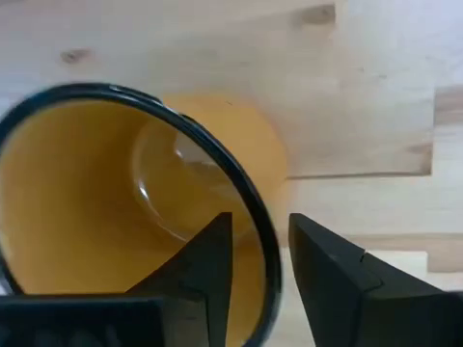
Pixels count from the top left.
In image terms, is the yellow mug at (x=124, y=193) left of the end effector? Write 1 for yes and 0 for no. 1
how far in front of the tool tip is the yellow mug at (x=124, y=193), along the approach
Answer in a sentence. Depth-wise, along the approach, the yellow mug at (x=124, y=193) lies in front of the fingers by 7.4 centimetres.
